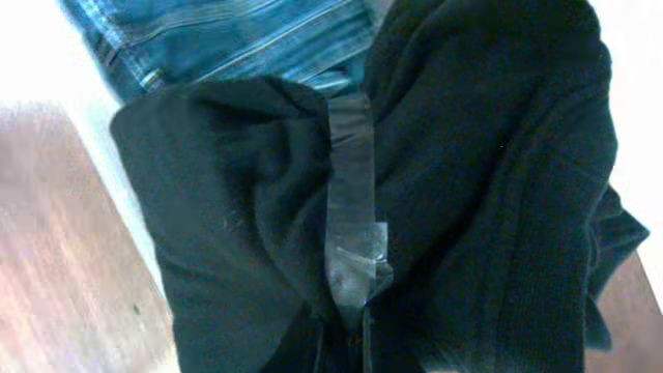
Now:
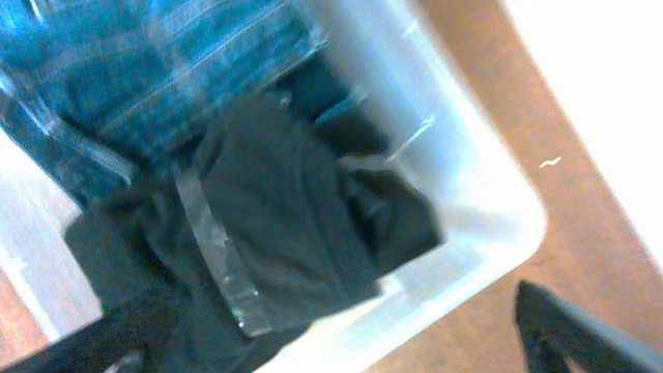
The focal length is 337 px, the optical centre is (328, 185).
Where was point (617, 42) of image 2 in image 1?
[641, 61]
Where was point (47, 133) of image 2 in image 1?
[142, 85]
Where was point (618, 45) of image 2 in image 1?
[642, 63]
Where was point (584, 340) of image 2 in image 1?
on the gripper
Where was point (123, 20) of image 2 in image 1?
out of view
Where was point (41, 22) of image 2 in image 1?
out of view
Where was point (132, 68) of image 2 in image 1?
[218, 35]
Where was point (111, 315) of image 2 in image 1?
on the gripper
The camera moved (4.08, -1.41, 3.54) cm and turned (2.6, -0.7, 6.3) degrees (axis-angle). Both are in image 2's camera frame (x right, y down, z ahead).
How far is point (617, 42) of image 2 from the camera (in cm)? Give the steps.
In image 1: (641, 61)
Lens distortion: small
Without the rotation = (641, 61) rotated by (-2.6, 0.7, -6.3) degrees = (628, 43)
Shift in x = 628 - 617 = 11 px
Pixels from centre = 628 - 328 = 300 px
Depth = (focal length × move right - pixels from centre × move ahead) / shift = (337 × 4.08 - 300 × 3.54) / 11 = (1374.96 - 1062) / 11 = 312.96 / 11 = 28.5 cm
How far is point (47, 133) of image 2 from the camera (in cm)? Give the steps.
In image 1: (142, 85)
Lens distortion: small
Without the rotation = (142, 85) rotated by (-2.6, 0.7, -6.3) degrees = (140, 122)
Shift in x = 140 - 47 = 93 px
Pixels from centre = 140 - 328 = -188 px
Depth = (focal length × move right - pixels from centre × move ahead) / shift = (337 × 4.08 - (-188) × 3.54) / 93 = (1374.96 - (-665.52)) / 93 = 2040.48 / 93 = 21.9 cm
